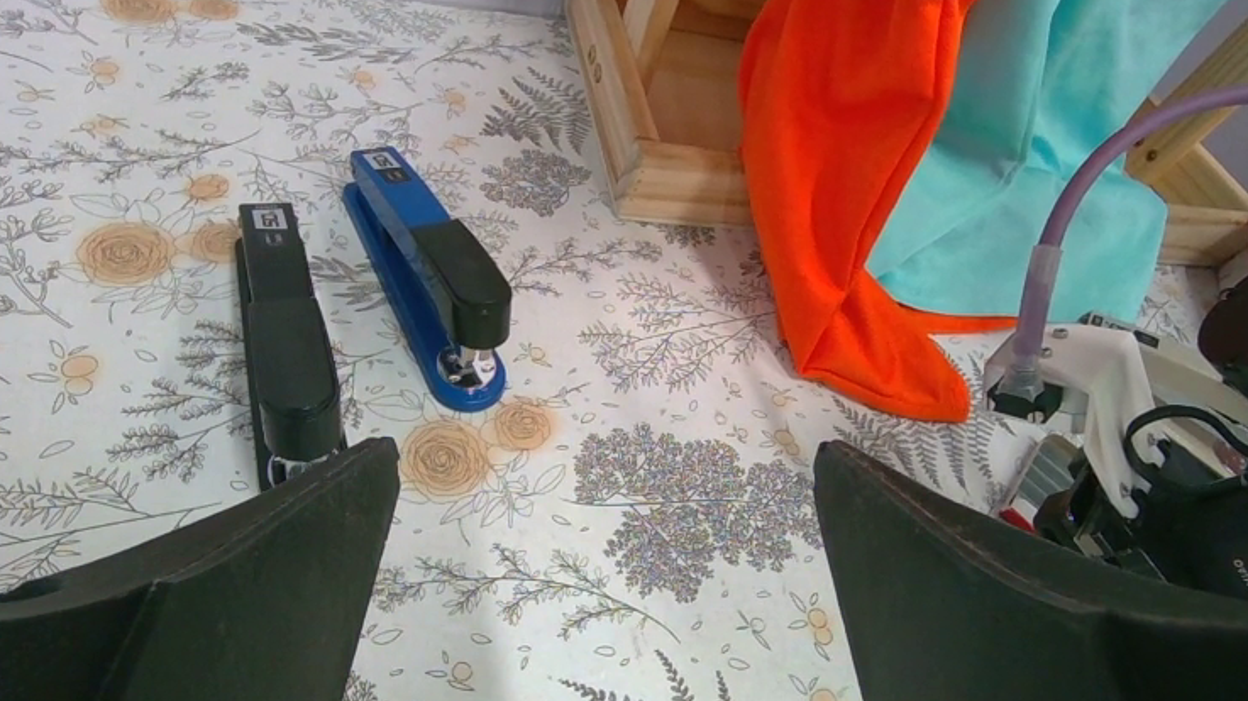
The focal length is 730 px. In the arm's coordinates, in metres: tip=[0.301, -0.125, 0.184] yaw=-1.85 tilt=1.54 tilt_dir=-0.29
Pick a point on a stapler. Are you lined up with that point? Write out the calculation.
Stapler: at (447, 287)
Where the gripper would land if lowered straight down: (491, 675)
Error right in the picture ≈ -0.041 m
Error up in the picture ≈ 0.134 m
Picture right, in the arm's axes = (cos(yaw), sin(yaw)) = (cos(-1.85), sin(-1.85)) = (-0.276, -0.961)
Picture up, in the arm's axes = (-sin(yaw), cos(yaw)) = (0.961, -0.276)
Move = error right * picture right + error up * picture up = -0.041 * (-0.276, -0.961) + 0.134 * (0.961, -0.276) = (0.140, 0.002) m
Goal = tip + move = (0.301, -0.125) + (0.140, 0.002) = (0.441, -0.123) m
Distance to move = sqrt(0.140^2 + 0.002^2) = 0.140 m
Lined up (within 0.02 m)? 0.140 >= 0.02, so no
